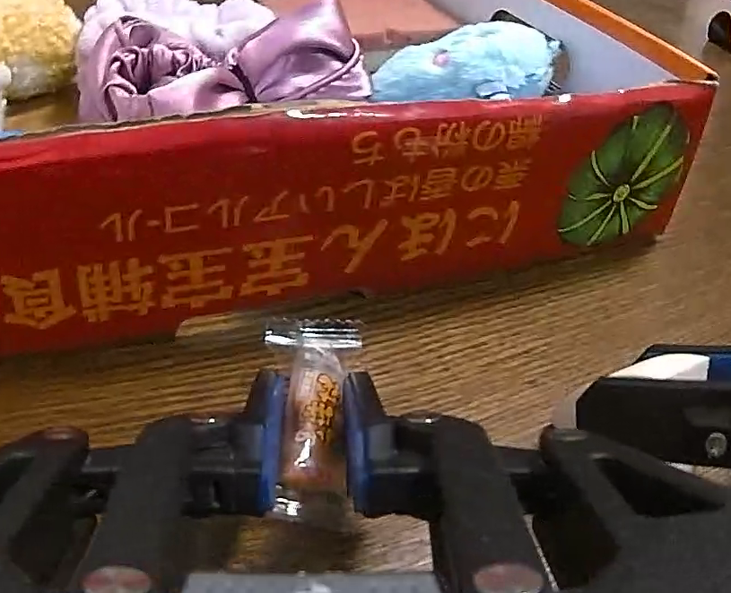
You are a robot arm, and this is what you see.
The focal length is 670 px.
Quick check: how far is the red box seen at x=176, y=246 from the wrapped candy seen at x=315, y=425? Tell me briefly. Answer: Estimated: 60 mm.
Quick check: how far is the point at x=479, y=580 from the point at x=82, y=484? Tell me briefly. Answer: Estimated: 59 mm.
Quick check: how far is the point at x=387, y=222 from the point at x=639, y=96? Tell me briefly. Answer: Estimated: 93 mm.
